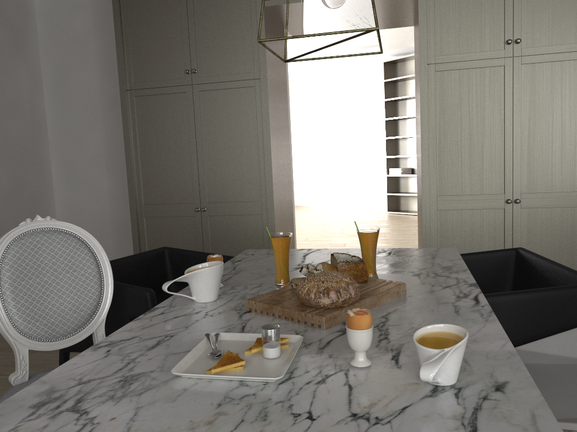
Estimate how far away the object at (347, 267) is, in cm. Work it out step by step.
Opposite edges: (330, 254), (368, 276)
Real size ≈ 12.2 cm
Size in pixels = √((368 − 330)² + (276 − 254)²) = 44 px
Focal length ≈ 500 px
Depth = focal length × real size ÷ size in pixels = 500 × 12.2 ÷ 44 = 138.6 cm
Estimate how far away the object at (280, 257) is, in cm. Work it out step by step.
Opposite edges: (267, 227), (276, 287)
Real size ≈ 18.3 cm
Size in pixels = √((276 − 267)² + (287 − 227)²) = 61 px
Depth = focal length × real size ÷ size in pixels = 500 × 18.3 ÷ 61 = 150.0 cm
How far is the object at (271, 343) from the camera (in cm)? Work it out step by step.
Opposite edges: (270, 324), (272, 358)
Real size ≈ 6.7 cm
Size in pixels = √((272 − 270)² + (358 − 324)²) = 34 px
Depth = focal length × real size ÷ size in pixels = 500 × 6.7 ÷ 34 = 98.5 cm
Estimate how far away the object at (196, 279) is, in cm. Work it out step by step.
Opposite edges: (162, 285), (222, 285)
Real size ≈ 16.6 cm
Size in pixels = 222 − 162 = 60 px
Depth = focal length × real size ÷ size in pixels = 500 × 16.6 ÷ 60 = 138.3 cm
